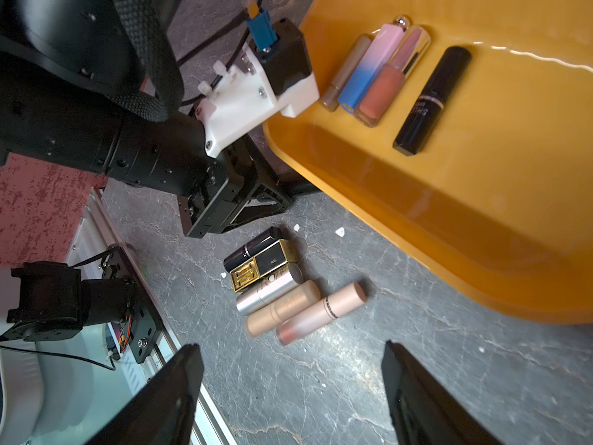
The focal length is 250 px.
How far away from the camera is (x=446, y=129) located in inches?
7.81

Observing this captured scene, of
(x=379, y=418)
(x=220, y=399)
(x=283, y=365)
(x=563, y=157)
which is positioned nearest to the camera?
(x=563, y=157)

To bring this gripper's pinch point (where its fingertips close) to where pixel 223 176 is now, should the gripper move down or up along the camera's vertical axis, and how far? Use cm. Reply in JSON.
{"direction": "up", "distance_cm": 7.9}

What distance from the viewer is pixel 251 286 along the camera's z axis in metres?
0.262

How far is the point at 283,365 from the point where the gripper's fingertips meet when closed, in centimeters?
17.7

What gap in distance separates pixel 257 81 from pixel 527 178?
189 mm

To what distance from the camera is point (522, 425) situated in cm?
16.1

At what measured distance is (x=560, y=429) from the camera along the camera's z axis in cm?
15.3

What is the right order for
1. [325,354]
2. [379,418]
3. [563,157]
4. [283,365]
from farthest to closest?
[283,365] > [325,354] > [379,418] > [563,157]

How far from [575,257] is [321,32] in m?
0.234

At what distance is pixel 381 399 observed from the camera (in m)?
0.203

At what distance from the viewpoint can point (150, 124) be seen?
0.498ft

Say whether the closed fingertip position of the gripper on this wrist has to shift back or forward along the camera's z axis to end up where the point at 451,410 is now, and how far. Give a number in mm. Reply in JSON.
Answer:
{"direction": "back", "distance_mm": 28}

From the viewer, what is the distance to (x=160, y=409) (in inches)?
2.69

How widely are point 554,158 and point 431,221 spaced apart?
0.258 ft

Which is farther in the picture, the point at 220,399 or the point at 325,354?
the point at 220,399

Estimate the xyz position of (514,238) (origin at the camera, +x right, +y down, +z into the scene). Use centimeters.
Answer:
(14.4, 1.0, 17.0)

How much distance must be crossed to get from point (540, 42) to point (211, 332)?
383 millimetres

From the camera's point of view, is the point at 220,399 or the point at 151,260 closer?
the point at 220,399

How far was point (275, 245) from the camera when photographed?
0.247 metres

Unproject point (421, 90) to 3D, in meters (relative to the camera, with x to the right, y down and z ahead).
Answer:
(0.105, -0.104, 0.211)

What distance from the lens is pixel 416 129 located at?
19.3cm

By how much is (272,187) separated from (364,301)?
11.7cm

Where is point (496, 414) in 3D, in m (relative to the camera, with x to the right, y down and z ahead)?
(0.129, 0.116, 0.168)

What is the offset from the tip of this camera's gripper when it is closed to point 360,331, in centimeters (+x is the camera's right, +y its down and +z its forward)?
(5.7, 3.8, 12.1)

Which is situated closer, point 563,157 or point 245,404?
point 563,157

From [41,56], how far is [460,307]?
270 millimetres
